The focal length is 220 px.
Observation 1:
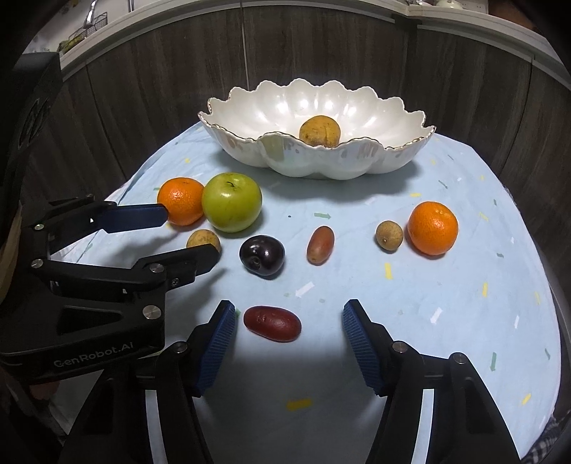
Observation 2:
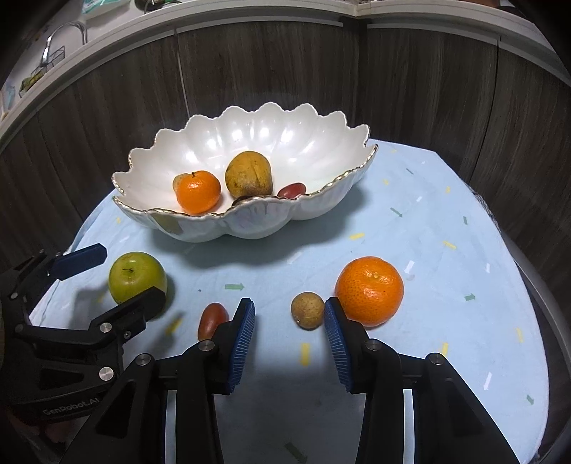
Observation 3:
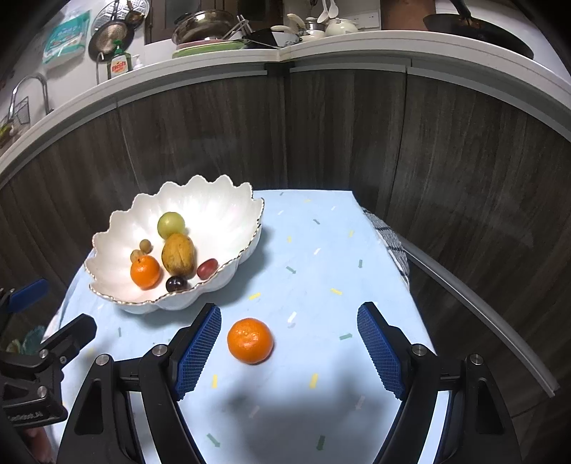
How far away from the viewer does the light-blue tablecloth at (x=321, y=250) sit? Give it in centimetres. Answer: About 31 cm.
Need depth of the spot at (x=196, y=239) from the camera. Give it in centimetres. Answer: About 34 cm.
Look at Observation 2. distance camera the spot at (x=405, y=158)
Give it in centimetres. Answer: About 30 cm.
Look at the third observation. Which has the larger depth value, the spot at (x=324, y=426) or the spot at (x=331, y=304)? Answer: The spot at (x=331, y=304).
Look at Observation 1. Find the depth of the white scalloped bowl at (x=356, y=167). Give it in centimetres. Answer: About 16 cm.
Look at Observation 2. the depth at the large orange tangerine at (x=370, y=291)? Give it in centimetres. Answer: About 12 cm.
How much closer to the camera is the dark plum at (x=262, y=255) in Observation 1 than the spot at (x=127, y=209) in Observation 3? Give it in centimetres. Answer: 32 cm.
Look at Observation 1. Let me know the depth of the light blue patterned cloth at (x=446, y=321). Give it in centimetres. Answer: About 12 cm.
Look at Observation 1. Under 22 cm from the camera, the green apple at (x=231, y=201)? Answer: Yes.
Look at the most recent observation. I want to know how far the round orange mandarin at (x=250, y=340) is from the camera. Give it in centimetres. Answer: About 18 cm.
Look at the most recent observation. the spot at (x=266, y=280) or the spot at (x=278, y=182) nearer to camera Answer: The spot at (x=266, y=280).
